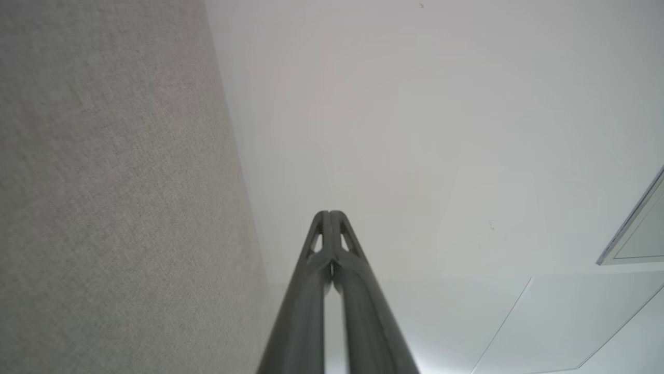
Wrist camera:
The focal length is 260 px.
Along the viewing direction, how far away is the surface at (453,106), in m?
about 0.499 m
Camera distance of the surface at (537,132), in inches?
about 19.5 in
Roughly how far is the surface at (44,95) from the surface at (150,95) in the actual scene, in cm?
about 8.3 cm
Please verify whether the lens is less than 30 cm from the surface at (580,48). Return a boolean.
false
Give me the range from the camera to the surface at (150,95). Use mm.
about 204 mm
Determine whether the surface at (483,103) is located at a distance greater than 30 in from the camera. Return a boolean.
false
